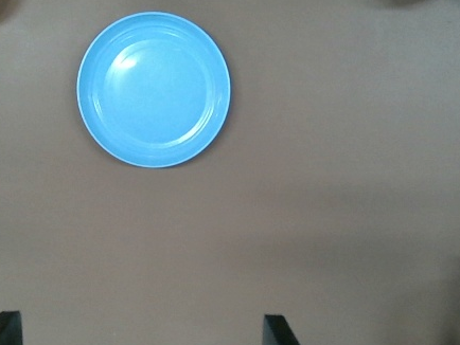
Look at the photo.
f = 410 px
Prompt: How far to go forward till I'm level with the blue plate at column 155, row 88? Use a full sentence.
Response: The axial distance from the jaws to the blue plate is 40.1 centimeters.

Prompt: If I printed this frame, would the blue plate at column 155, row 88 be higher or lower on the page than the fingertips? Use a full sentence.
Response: In the frame, the blue plate at column 155, row 88 appears higher than the fingertips.

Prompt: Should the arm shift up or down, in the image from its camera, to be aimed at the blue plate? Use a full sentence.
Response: To point right at the blue plate, the image-frame shift for the gripper is up.

